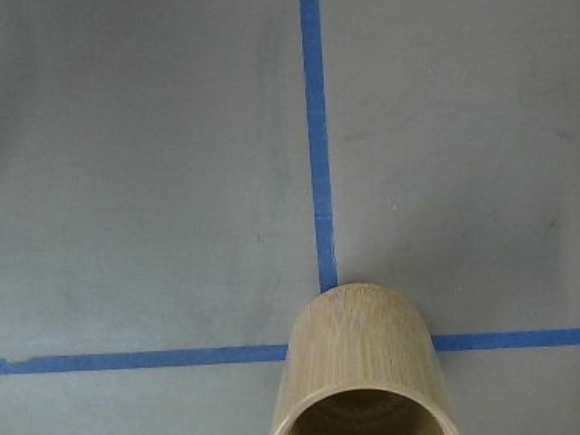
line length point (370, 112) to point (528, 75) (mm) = 101
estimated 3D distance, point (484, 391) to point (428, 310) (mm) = 68
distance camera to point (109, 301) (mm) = 478
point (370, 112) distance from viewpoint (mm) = 445
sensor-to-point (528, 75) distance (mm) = 432
